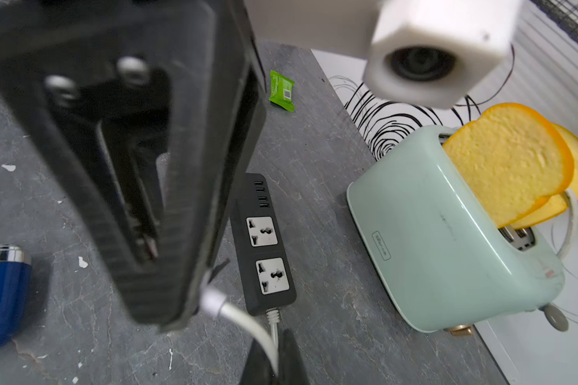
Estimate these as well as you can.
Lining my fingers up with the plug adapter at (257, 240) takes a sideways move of 1.9 cm to the left.
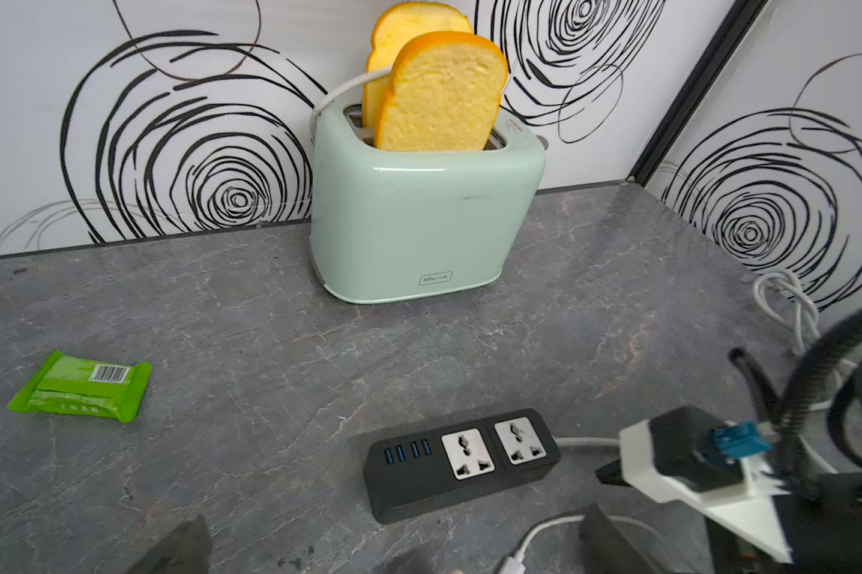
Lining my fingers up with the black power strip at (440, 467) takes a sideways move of 3.8 cm to the right.
